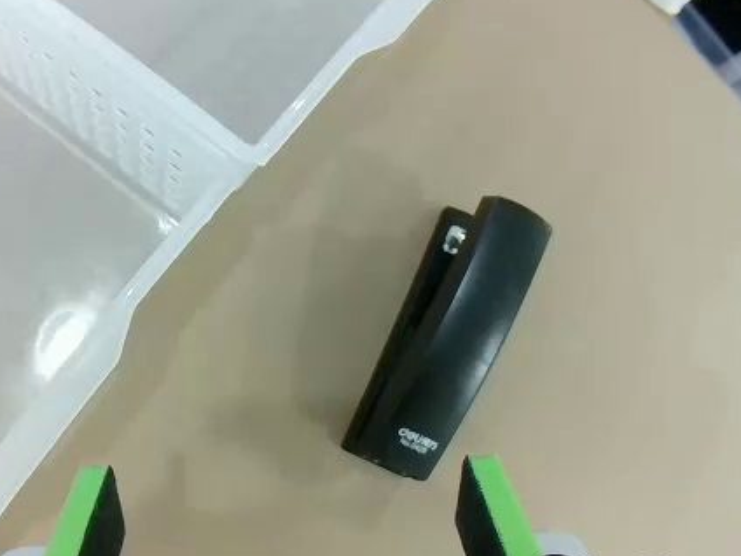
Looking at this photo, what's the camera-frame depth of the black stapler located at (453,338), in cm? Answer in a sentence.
Looking through the camera, the black stapler located at (453,338) is about 22.8 cm away.
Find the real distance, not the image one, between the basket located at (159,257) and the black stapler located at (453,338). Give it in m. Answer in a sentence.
The real-world distance between the basket located at (159,257) and the black stapler located at (453,338) is approximately 0.110 m.
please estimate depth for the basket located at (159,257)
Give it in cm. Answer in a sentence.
Relative to the camera, the basket located at (159,257) sits at a depth of 19.0 cm.
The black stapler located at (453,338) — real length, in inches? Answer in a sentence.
At full length, the black stapler located at (453,338) measures close to 4.4 in.
